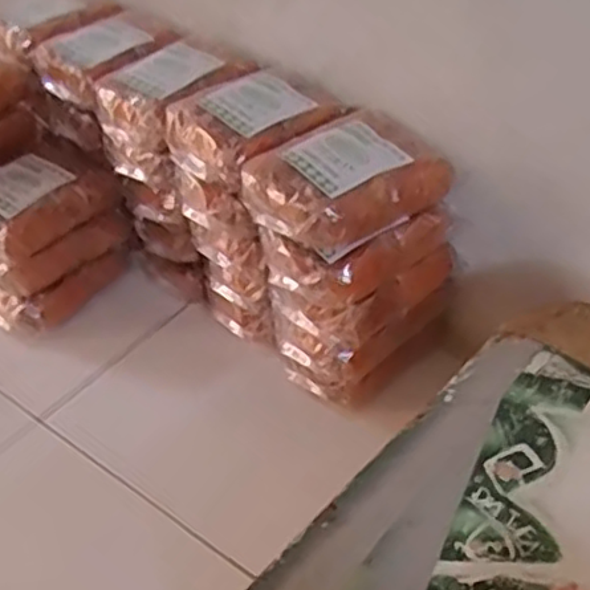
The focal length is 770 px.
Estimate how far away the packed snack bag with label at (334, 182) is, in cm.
77.4
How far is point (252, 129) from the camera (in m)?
0.818
